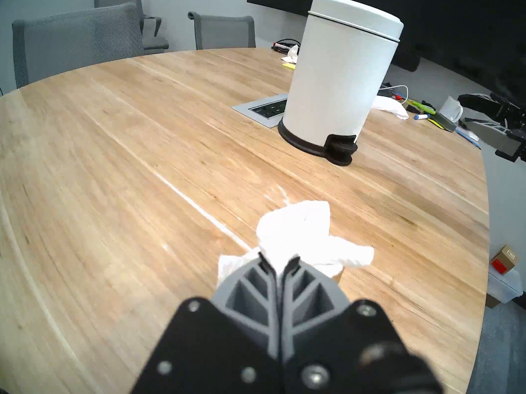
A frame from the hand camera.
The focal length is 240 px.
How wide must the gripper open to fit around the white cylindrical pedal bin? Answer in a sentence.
The breadth of the white cylindrical pedal bin is about 6.2 in.

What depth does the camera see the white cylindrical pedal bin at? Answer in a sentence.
Relative to the camera, the white cylindrical pedal bin sits at a depth of 13.7 in.

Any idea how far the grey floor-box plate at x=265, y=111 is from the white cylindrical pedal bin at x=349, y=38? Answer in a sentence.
The estimated distance from the white cylindrical pedal bin at x=349, y=38 to the grey floor-box plate at x=265, y=111 is 11.0 in.

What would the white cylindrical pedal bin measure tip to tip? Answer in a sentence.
The longest measurement of the white cylindrical pedal bin is around 10.4 in.

